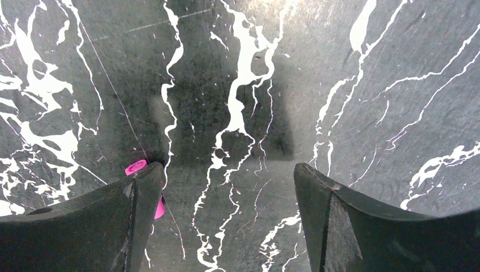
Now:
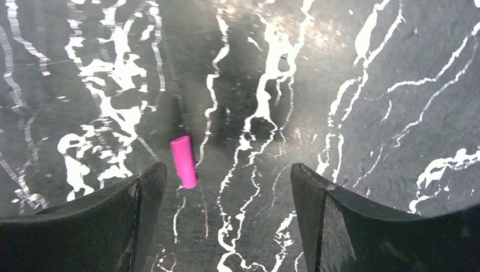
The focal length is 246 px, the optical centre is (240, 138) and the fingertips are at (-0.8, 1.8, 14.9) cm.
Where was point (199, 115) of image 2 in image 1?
[156, 135]
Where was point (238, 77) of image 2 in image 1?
[201, 86]
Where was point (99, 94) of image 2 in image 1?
[13, 119]
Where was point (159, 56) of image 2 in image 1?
[86, 65]
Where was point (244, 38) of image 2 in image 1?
[205, 34]
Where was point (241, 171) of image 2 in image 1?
[217, 191]
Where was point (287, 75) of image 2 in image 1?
[263, 79]
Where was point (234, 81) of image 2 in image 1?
[197, 90]
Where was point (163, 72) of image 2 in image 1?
[97, 85]
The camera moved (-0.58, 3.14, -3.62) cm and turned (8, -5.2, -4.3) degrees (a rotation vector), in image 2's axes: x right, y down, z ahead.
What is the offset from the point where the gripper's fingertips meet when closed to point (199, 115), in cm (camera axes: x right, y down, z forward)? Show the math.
In image 1: (156, 135)
Lens distortion: small
With the camera's turn undone = (156, 135) rotated by (-8, 5.2, 4.3) degrees = (179, 164)
Shift in y = 164 - 115 = 49 px
Pixels from centre = 164 - 138 = 26 px
Depth = (focal length * move down - pixels from centre * move ahead) / shift = (246 * 3.14 - 26 * (-3.62)) / 49 = (772.44 - (-94.12)) / 49 = 866.56 / 49 = 17.7 cm
Right of the camera = (x - centre x) * depth / focal length = (199 - 240) * 17.7 / 246 = -2.9 cm
Down from the camera = (y - centre y) * depth / focal length = (115 - 138) * 17.7 / 246 = -1.7 cm
From the fingertips = (right, down, depth) - fingertips = (-2.9, -1.7, 17.7) - (-0.8, 1.8, 14.9) = (-2.1, -3.5, 2.8) cm
Between the fingers? no
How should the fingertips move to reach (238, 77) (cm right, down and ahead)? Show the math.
In image 1: (201, 86)
Lens distortion: small
With the camera's turn undone = (201, 86) rotated by (-8, 5.2, 4.3) degrees = (227, 120)
Shift in y = 120 - 77 = 43 px
Pixels from centre = 120 - 138 = -18 px
Depth = (focal length * move down - pixels from centre * move ahead) / shift = (246 * 3.14 - (-18) * (-3.62)) / 43 = (772.44 - 65.16) / 43 = 707.28 / 43 = 16.4 cm
Right of the camera = (x - centre x) * depth / focal length = (238 - 240) * 16.4 / 246 = -0.1 cm
Down from the camera = (y - centre y) * depth / focal length = (77 - 138) * 16.4 / 246 = -4.1 cm
From the fingertips = (right, down, depth) - fingertips = (-0.1, -4.1, 16.4) - (-0.8, 1.8, 14.9) = (0.7, -5.9, 1.5) cm
Between the fingers? no
